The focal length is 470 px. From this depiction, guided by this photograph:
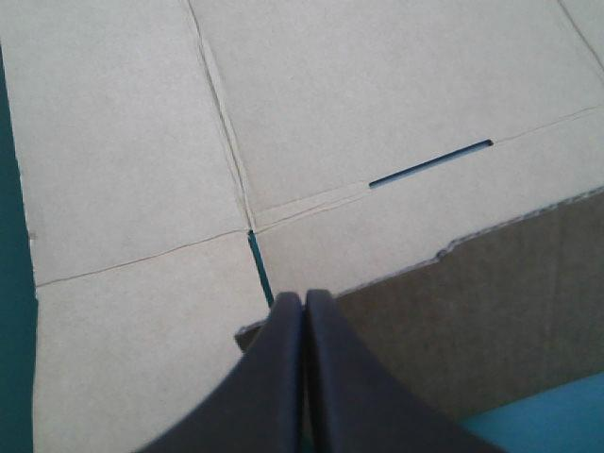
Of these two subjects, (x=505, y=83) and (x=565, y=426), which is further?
(x=505, y=83)

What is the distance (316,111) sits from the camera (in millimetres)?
237

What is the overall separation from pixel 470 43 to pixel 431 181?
0.074 m

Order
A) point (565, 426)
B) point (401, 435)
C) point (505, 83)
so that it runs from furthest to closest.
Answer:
point (505, 83) > point (565, 426) > point (401, 435)

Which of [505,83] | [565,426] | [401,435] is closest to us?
[401,435]

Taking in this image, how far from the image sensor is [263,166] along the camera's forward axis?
23.4 centimetres

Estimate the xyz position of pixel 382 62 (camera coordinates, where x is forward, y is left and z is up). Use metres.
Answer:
(0.238, -0.043, 0.072)

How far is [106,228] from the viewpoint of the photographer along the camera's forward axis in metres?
0.238

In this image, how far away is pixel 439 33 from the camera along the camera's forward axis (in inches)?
9.34

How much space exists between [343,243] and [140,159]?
0.115m

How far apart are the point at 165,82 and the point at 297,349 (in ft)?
0.664

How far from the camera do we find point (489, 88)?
22.5 cm

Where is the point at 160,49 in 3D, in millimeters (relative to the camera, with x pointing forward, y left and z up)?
(261, 77, 86)

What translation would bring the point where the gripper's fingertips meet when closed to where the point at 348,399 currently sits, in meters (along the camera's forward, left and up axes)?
(-0.049, -0.006, 0.002)

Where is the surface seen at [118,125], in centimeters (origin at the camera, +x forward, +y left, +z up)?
(25.2, 9.7, 4.2)

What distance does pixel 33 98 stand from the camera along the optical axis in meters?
0.266

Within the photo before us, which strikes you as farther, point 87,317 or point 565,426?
point 87,317

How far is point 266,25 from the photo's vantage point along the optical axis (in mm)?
254

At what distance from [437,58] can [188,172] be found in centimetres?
13.7

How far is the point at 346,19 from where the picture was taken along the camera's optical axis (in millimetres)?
248

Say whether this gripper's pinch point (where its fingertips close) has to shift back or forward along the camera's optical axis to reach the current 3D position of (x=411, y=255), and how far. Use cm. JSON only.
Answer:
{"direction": "forward", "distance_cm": 9.0}

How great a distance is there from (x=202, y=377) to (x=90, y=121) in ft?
0.487

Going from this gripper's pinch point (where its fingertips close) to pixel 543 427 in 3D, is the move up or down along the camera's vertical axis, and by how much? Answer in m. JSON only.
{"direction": "down", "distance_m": 0.055}

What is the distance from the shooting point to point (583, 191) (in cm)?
20.5

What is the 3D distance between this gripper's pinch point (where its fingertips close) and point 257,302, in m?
0.099

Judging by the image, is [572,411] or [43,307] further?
[43,307]

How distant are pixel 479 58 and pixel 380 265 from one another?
0.373ft
